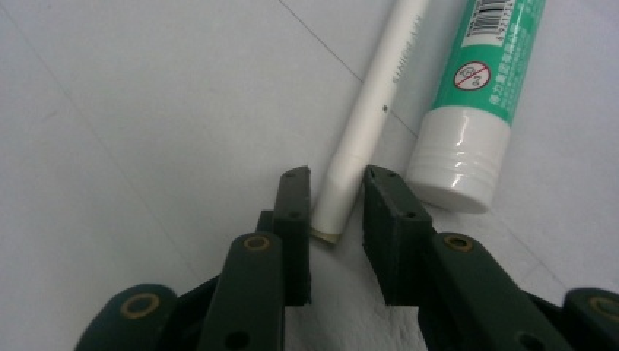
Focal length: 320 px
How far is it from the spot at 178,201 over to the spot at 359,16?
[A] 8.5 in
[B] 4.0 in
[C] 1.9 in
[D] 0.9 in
B
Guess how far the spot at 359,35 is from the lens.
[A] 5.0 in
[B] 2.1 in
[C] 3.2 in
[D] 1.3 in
A
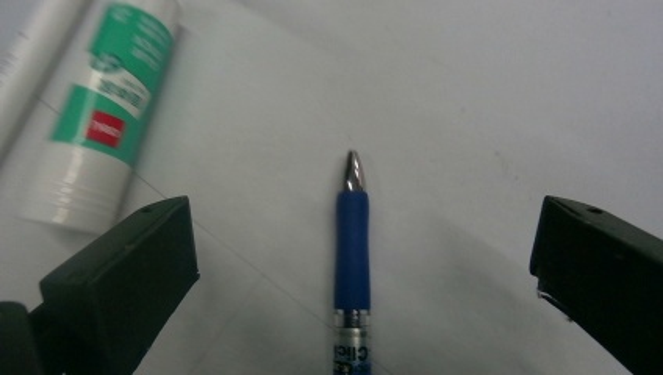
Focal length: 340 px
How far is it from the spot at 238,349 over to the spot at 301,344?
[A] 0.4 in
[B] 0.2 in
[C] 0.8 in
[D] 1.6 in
C
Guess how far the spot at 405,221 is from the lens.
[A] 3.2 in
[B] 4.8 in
B
